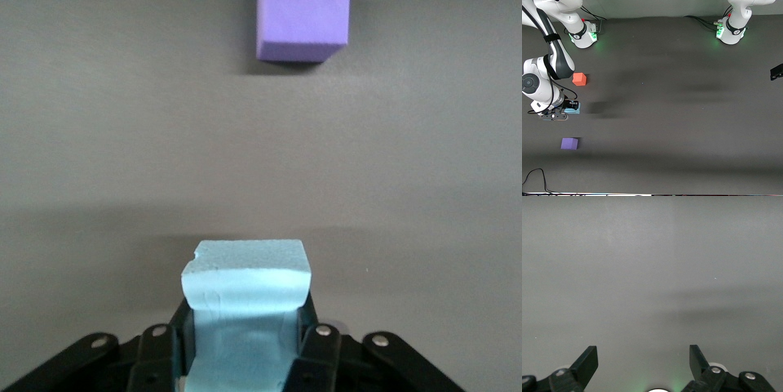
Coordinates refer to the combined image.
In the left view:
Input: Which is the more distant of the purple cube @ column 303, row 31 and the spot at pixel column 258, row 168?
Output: The spot at pixel column 258, row 168
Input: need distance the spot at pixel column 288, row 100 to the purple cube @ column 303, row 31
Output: About 66 millimetres
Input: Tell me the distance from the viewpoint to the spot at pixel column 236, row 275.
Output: About 137 millimetres
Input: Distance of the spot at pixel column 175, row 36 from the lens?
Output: About 266 millimetres
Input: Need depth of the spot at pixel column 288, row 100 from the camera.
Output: About 285 millimetres
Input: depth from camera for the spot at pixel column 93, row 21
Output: About 257 millimetres
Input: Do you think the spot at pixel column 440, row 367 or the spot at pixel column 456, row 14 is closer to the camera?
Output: The spot at pixel column 456, row 14
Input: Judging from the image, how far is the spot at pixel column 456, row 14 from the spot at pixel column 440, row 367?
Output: About 370 millimetres
